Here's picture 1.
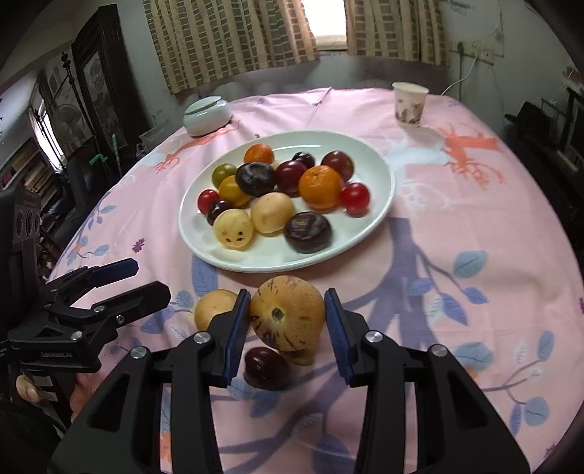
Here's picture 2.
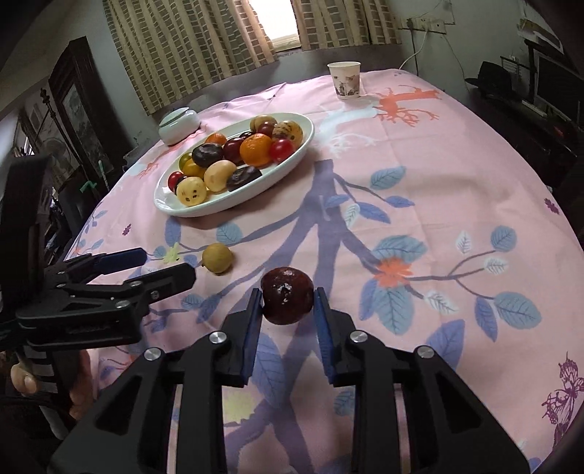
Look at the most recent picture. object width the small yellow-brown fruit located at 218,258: 1 inch
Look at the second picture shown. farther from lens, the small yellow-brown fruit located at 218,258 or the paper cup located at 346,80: The paper cup
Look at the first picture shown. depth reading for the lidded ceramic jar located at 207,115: 19 inches
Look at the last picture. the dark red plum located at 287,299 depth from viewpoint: 5 inches
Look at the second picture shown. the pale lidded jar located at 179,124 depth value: 21 inches
